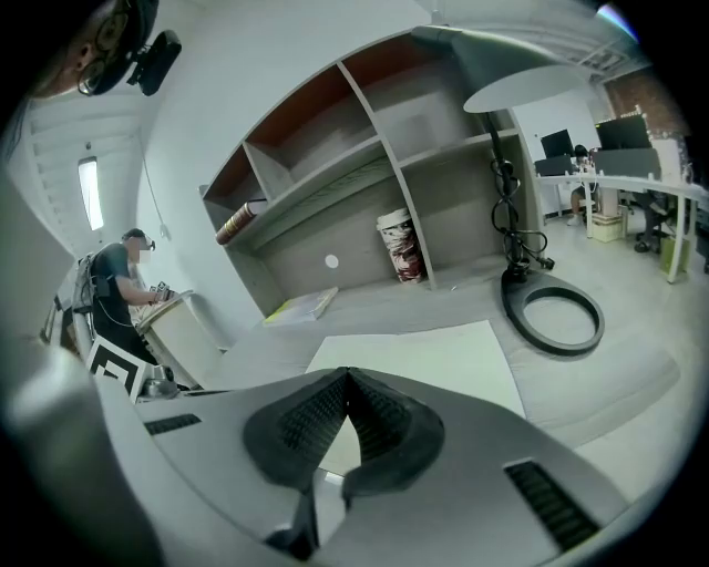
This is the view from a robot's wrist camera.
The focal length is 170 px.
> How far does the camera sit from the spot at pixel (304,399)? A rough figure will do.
Approximately 7 cm
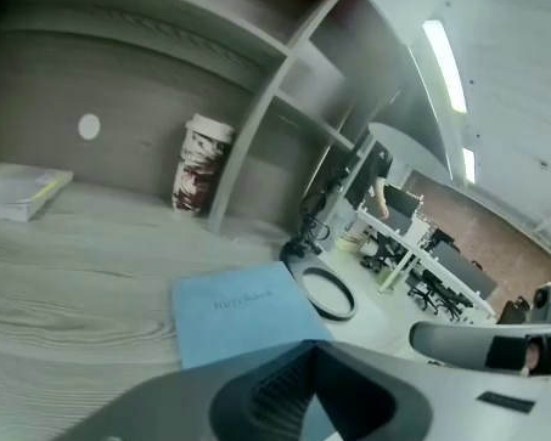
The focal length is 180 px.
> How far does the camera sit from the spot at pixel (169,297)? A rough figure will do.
Approximately 19 cm
